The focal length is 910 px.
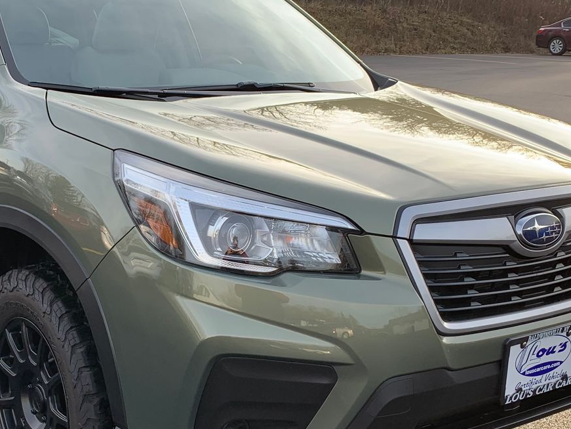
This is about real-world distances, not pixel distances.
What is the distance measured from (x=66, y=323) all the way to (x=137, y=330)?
34 centimetres

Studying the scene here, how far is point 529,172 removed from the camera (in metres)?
2.67

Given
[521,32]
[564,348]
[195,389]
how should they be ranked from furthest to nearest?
1. [521,32]
2. [564,348]
3. [195,389]

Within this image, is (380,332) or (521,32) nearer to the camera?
(380,332)

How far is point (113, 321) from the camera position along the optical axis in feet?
7.73

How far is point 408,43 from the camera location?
36.2 metres

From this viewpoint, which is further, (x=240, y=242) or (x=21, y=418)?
(x=21, y=418)

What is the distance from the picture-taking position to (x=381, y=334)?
2233 mm

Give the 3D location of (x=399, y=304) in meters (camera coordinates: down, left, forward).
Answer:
(0.22, -0.28, 2.27)

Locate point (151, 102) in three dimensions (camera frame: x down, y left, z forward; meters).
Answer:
(-0.36, 0.44, 2.95)

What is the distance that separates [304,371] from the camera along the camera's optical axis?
2.21 m

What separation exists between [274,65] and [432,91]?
2.29 feet

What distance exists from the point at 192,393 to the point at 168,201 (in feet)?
1.61

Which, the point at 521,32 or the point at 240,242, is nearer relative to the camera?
the point at 240,242

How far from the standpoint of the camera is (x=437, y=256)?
2.37 meters

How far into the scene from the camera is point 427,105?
352 cm

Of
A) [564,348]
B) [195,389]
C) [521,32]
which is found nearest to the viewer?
[195,389]

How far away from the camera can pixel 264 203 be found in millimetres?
2284

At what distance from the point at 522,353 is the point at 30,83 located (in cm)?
174

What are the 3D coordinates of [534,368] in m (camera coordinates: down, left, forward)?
(0.41, -0.66, 2.52)

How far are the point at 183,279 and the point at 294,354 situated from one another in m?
0.33

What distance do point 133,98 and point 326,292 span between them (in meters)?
1.13

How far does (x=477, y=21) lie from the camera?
39.8m
